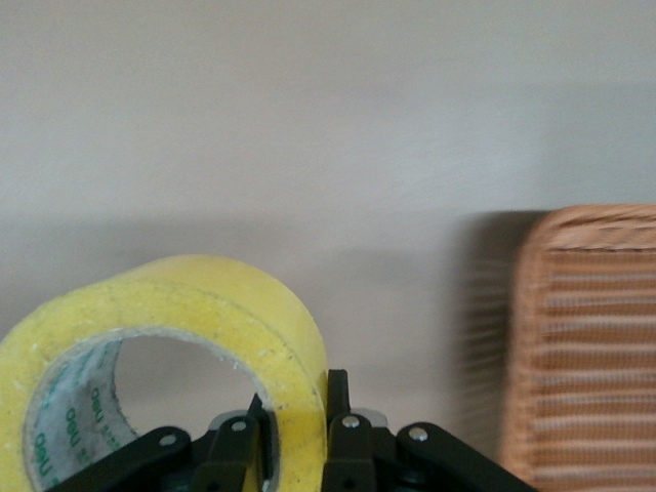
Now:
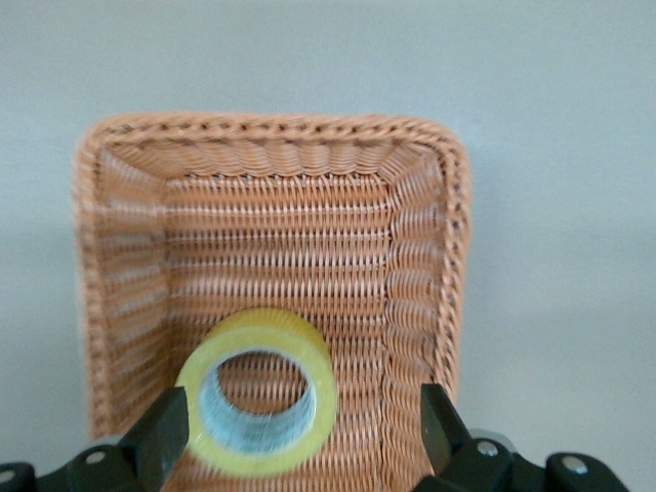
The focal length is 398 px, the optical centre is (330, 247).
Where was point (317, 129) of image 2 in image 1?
out of view
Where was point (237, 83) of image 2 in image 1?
[594, 165]
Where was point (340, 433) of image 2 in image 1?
out of view
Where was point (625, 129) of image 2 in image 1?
out of view
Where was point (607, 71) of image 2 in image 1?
out of view
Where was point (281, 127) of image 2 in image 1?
out of view
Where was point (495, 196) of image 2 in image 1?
out of view
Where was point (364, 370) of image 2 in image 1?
out of view
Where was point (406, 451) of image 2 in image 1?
out of view
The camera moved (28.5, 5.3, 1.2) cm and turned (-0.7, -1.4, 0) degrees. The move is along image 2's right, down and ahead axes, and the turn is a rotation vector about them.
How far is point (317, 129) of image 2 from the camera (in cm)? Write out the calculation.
Match in image 1: out of view, so can't triangulate
Depth by eye: about 24.4 cm
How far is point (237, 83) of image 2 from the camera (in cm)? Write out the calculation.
Match in image 1: (594, 165)
Lens distortion: small
Corrected for the turn = (594, 165) rotated by (0.7, 1.4, 0) degrees = (609, 158)
Parallax in x = 609 - 237 = 372 px
Pixels from centre = 609 - 330 = 279 px
Depth = (focal length * move right - pixels from centre * move ahead) / parallax = (398 * 28.5 - 279 * 1.2) / 372 = (11343 - 334.8) / 372 = 11008.2 / 372 = 29.6 cm
